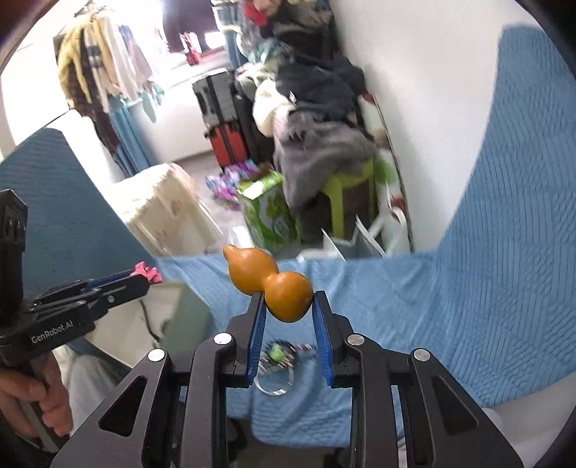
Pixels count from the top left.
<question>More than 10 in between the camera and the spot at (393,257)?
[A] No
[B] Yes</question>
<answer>[B] Yes</answer>
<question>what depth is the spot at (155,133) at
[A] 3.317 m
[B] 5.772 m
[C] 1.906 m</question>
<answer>[C] 1.906 m</answer>
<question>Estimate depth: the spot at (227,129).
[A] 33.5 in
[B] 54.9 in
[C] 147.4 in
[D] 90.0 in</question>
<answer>[B] 54.9 in</answer>
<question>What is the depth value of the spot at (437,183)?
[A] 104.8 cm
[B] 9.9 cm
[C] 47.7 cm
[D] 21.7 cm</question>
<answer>[C] 47.7 cm</answer>
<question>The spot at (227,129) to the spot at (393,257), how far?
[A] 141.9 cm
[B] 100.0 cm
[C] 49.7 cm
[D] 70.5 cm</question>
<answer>[A] 141.9 cm</answer>
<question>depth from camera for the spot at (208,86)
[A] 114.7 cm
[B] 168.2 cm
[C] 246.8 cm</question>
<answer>[A] 114.7 cm</answer>
